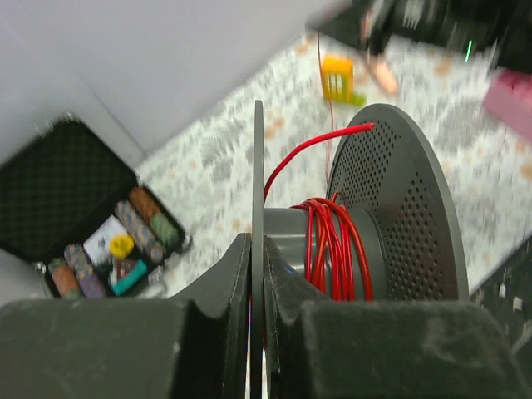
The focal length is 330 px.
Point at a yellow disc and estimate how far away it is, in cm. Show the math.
Position in the image: (122, 244)
Endpoints: (110, 246), (133, 246)
Span in the image = 133 - 110 = 23 px
True span: about 4.9 cm
Distance from the camera = focal length * true span / span in the image = 330 * 4.9 / 23 = 70.3 cm
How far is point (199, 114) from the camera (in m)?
0.866
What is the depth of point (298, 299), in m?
0.077
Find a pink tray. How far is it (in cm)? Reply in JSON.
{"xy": [509, 97], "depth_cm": 60.2}
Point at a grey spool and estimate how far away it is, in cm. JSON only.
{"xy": [386, 174], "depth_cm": 15.6}
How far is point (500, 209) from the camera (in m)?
0.573
